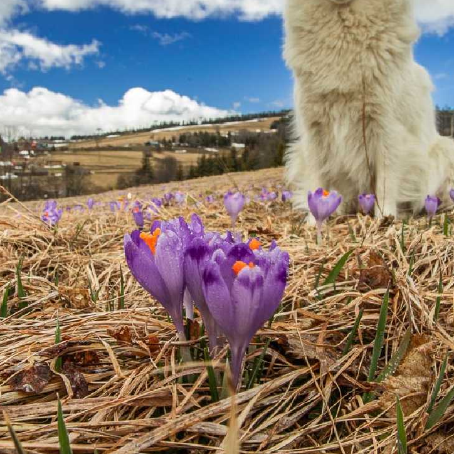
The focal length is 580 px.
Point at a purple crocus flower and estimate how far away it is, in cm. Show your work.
Position in the image: (242, 295)
Edge pixels: (229, 386), (252, 249)
Span in the image = sqrt((252 - 229)^2 + (386 - 249)^2) = 139 px
Real span ≈ 8.3 cm
Depth = focal length * real span / span in the image = 580 * 8.3 / 139 = 34.6 cm
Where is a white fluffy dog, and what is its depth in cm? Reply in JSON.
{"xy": [359, 66], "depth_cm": 103.6}
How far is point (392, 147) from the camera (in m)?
1.048
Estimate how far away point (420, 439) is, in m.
0.363
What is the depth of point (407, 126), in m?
1.081
